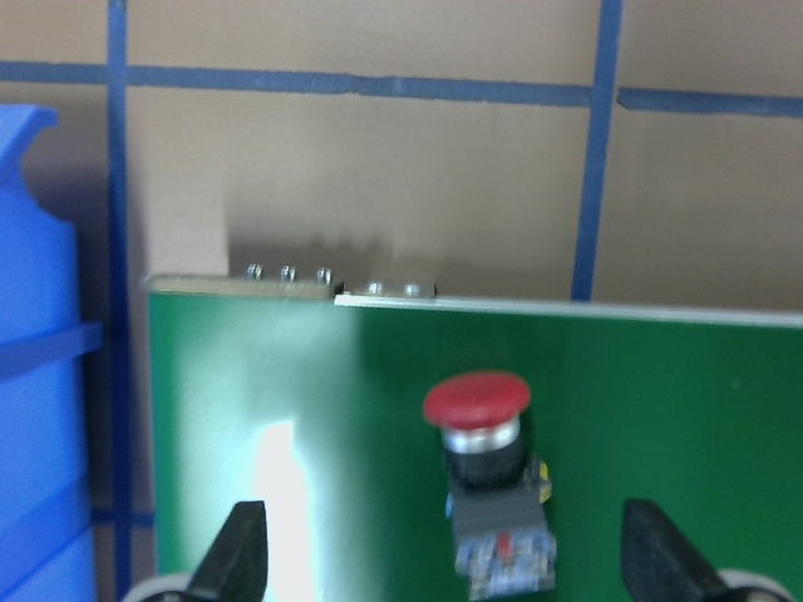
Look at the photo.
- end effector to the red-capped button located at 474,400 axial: 2.9 inches
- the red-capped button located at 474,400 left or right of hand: right
